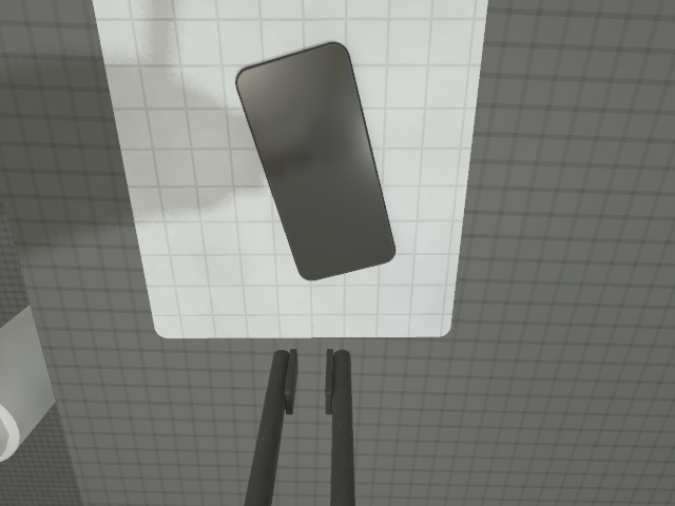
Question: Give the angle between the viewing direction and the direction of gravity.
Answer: 23 deg

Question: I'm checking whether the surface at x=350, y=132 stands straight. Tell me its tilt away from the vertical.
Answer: 90 deg

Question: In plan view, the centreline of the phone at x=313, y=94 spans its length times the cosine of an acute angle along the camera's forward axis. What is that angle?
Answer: 14 deg

